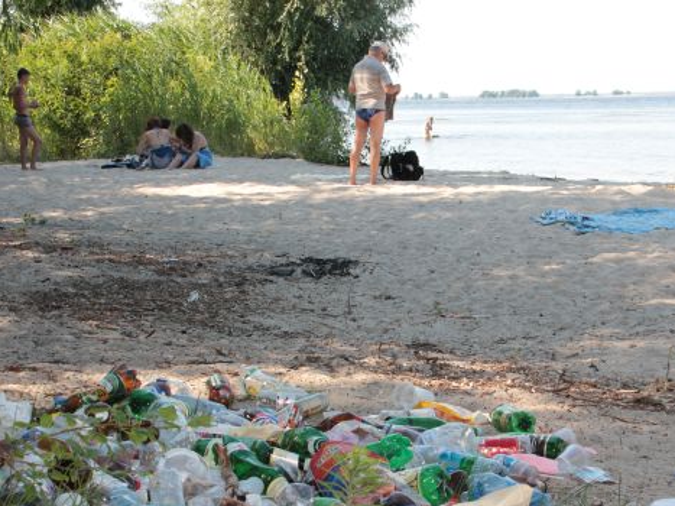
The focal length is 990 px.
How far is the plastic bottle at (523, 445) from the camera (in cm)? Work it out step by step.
Edge pixels: (478, 446), (567, 446)
Real size ≈ 38.6 cm
Apparent size = 567 − 478 = 89 px
Distance = focal length × real size ÷ apparent size = 990 × 38.6 ÷ 89 = 429.4 cm
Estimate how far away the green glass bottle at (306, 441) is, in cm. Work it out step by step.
Edge pixels: (278, 440), (328, 440)
Real size ≈ 19.2 cm
Apparent size = 328 − 278 = 50 px
Distance = focal length × real size ÷ apparent size = 990 × 19.2 ÷ 50 = 380.2 cm
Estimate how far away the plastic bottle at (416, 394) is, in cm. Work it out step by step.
Edge pixels: (393, 389), (434, 400)
Real size ≈ 21.5 cm
Apparent size = √((434 − 393)² + (400 − 389)²) = 42 px
Distance = focal length × real size ÷ apparent size = 990 × 21.5 ÷ 42 = 506.8 cm
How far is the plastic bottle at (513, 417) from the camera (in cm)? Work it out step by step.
Edge pixels: (489, 418), (536, 419)
Real size ≈ 21.8 cm
Apparent size = √((536 − 489)² + (419 − 418)²) = 47 px
Distance = focal length × real size ÷ apparent size = 990 × 21.8 ÷ 47 = 459.2 cm
